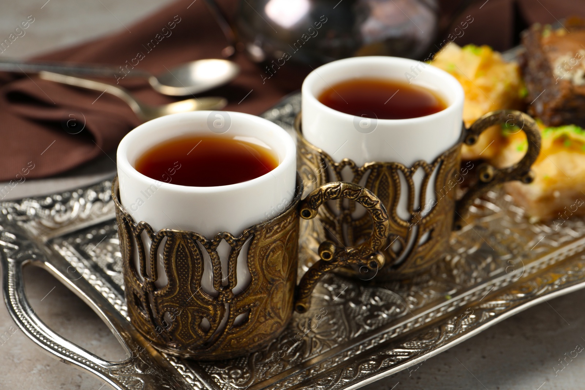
Input: Between the cup rim seen at <198, 119> and the ornate brass cup holder seen at <264, 267>, what's the distance?
A) 4.0 centimetres B) 5.7 centimetres
Output: B)
Input: Estimate depth: the dark amber tea seen at <206, 161>.
A) 106.5 centimetres B) 17.7 centimetres C) 58.5 centimetres D) 32.2 centimetres
Output: D)
Input: How far back from the lens is the ornate brass cup holder seen at <264, 267>?
A) 60.9 centimetres B) 31.2 centimetres C) 119.1 centimetres
Output: B)
Input: Find the depth of the cup rim seen at <198, 119>.
A) 32.8 centimetres B) 64.0 centimetres C) 16.8 centimetres
Output: A)
Input: Which of the two, pixel <86, 140> or the metal holder handle seen at <335, 251>, is further from the camera?
A) pixel <86, 140> B) the metal holder handle seen at <335, 251>
Output: A)
Input: Pixel <223, 177> is how far from the camera?
A) 16.5 centimetres B) 4.5 centimetres C) 8.6 centimetres D) 31.6 centimetres
Output: D)
Input: Give an estimate of the distance between the white ceramic cup seen at <210, 199> and pixel <86, 140>.
A) 20.9 centimetres B) 9.8 centimetres
Output: A)
